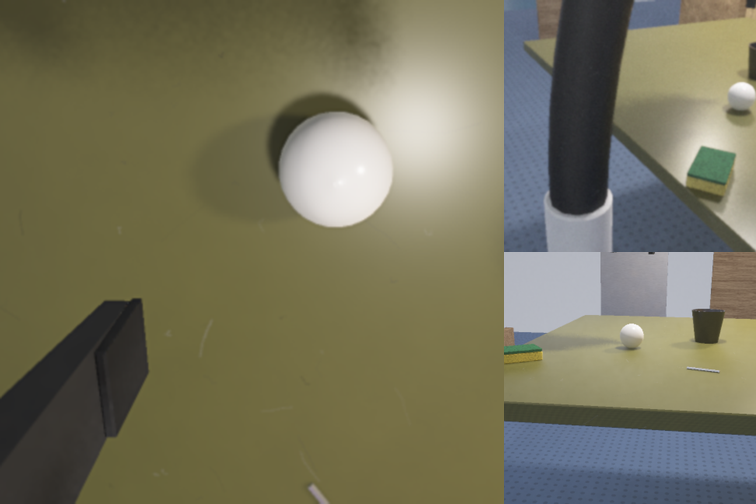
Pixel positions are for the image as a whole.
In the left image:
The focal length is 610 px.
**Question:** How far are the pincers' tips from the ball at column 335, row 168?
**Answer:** Roughly 159 mm.

